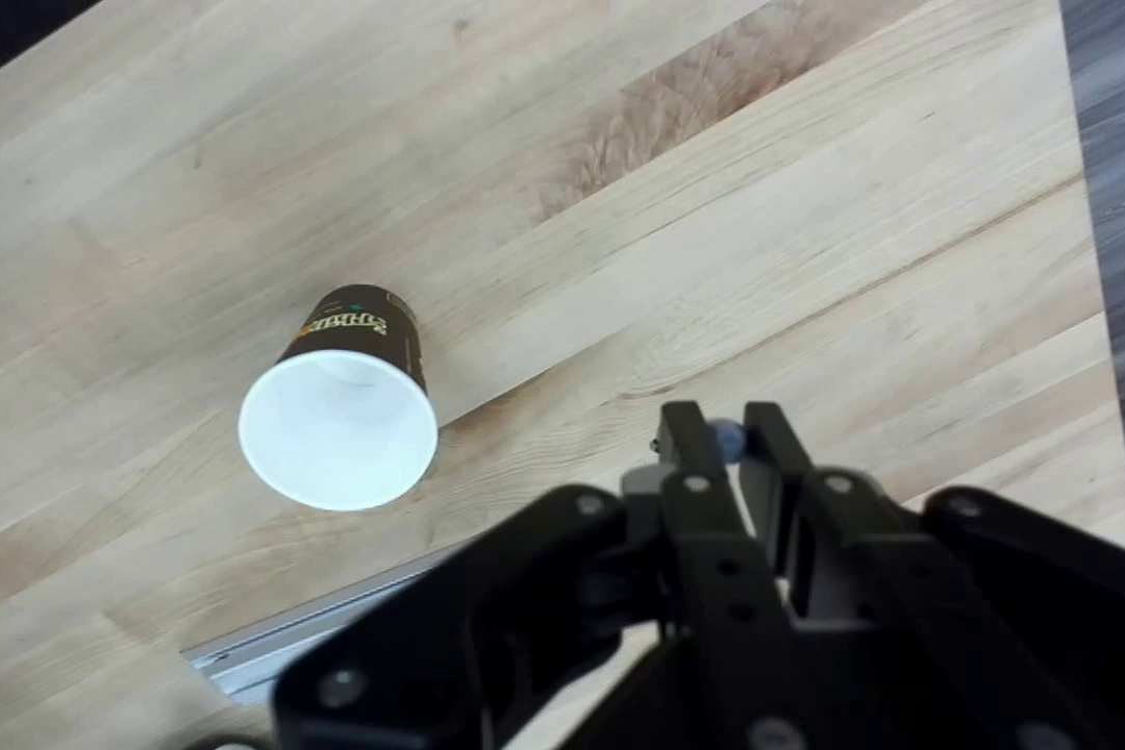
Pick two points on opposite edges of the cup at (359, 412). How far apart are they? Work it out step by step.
True size ≈ 8.6 cm
Opposite edges: (283, 351), (428, 467)
Size in the image = √((428 − 283)² + (467 − 351)²) = 186 px
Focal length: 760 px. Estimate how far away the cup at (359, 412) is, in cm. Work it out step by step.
Depth = focal length × true size ÷ size in the image = 760 × 8.6 ÷ 186 = 35.1 cm
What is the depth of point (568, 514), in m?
0.117
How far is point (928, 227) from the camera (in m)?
0.472
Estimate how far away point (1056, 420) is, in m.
0.571
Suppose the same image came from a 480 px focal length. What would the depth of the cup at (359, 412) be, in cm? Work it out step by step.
Depth = focal length × true size ÷ size in the image = 480 × 8.6 ÷ 186 = 22.2 cm
